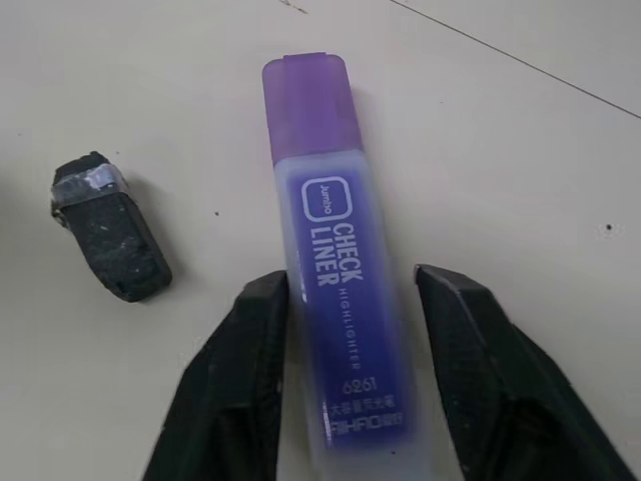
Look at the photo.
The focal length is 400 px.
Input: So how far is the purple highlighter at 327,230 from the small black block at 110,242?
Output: 2 inches
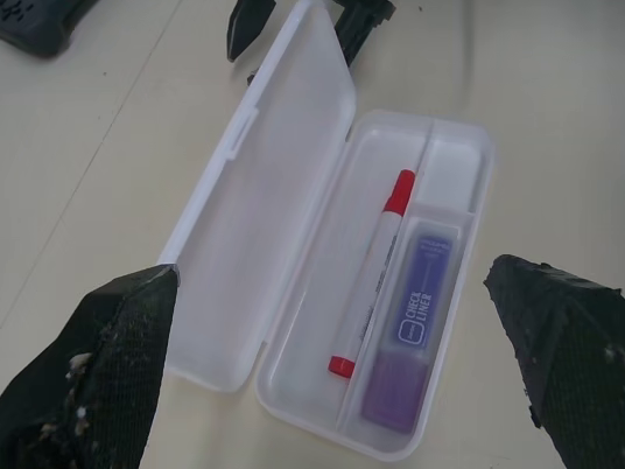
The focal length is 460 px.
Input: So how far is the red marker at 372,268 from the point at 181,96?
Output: 9 inches
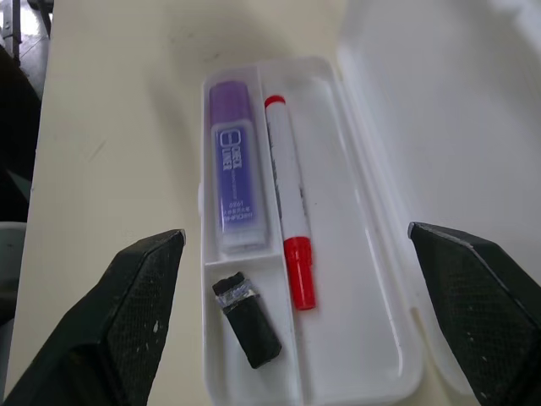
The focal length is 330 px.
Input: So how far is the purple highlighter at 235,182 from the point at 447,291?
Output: 5 inches
